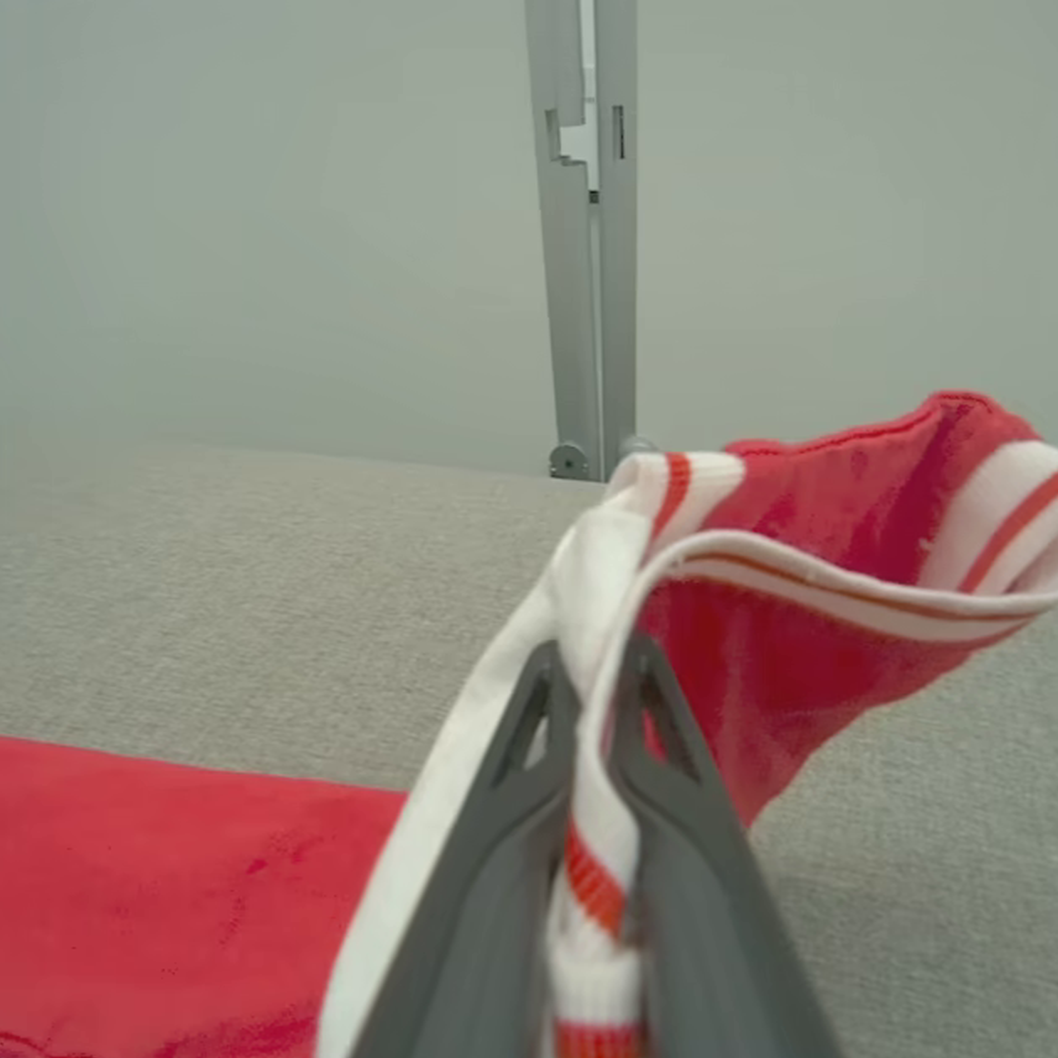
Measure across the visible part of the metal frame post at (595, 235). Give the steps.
Real size ≈ 7.5 cm
Edges: (542, 238), (636, 234)
Size in the image = √((636 - 542)² + (238 - 234)²) = 94 px
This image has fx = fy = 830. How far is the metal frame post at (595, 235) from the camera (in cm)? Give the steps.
Depth = focal length × real size / size in the image = 830 × 7.5 / 94 = 66.2 cm
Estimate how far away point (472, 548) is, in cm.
37.0
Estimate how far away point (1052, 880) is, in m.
0.219
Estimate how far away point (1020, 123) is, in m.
0.531
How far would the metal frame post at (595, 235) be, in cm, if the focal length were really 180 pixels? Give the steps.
Depth = focal length × real size / size in the image = 180 × 7.5 / 94 = 14.4 cm
